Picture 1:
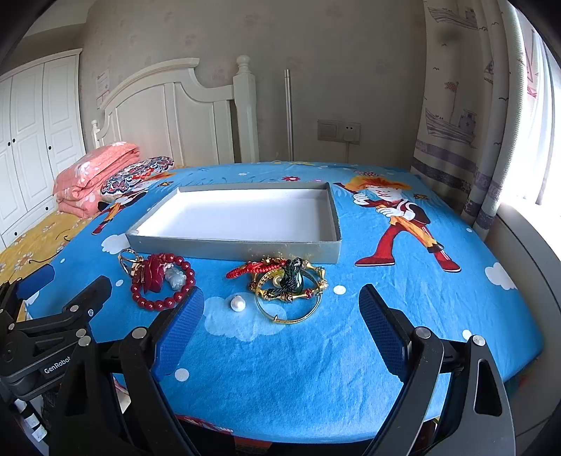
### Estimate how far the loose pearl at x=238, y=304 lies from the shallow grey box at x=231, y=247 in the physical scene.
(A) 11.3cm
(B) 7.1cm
(B) 7.1cm

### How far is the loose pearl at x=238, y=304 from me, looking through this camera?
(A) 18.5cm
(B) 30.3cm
(A) 18.5cm

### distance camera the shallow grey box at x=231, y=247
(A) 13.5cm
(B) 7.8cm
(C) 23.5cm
(C) 23.5cm

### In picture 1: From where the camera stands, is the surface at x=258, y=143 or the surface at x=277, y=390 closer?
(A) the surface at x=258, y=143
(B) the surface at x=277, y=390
(B) the surface at x=277, y=390

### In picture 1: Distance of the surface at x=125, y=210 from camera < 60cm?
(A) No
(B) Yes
(B) Yes

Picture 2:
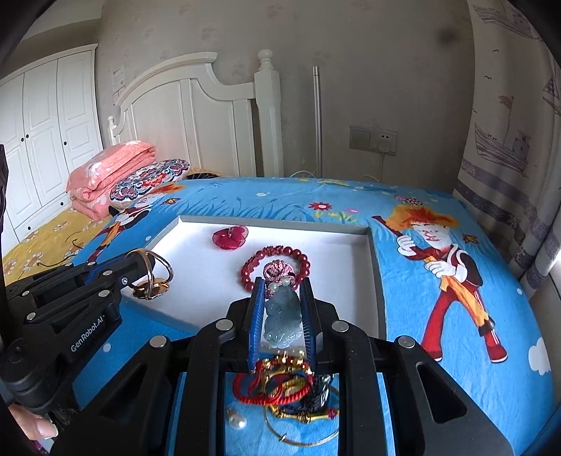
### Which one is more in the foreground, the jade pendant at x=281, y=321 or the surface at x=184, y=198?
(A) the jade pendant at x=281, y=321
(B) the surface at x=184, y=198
(A) the jade pendant at x=281, y=321

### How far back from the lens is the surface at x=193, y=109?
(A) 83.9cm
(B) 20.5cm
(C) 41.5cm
(A) 83.9cm

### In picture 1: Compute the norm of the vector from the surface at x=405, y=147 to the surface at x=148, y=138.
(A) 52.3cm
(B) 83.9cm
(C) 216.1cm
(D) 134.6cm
(D) 134.6cm

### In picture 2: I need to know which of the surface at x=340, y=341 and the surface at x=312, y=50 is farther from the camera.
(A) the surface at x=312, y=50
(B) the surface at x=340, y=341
(A) the surface at x=312, y=50

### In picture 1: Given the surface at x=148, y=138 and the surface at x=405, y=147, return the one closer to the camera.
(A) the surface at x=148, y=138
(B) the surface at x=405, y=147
(B) the surface at x=405, y=147

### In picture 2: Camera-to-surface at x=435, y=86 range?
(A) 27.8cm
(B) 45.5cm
(B) 45.5cm

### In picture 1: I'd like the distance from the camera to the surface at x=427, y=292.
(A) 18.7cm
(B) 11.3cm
(A) 18.7cm

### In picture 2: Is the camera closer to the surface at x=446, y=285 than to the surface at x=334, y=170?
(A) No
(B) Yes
(B) Yes

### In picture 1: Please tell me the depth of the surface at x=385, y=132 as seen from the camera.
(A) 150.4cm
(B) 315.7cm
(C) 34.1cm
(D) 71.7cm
(D) 71.7cm

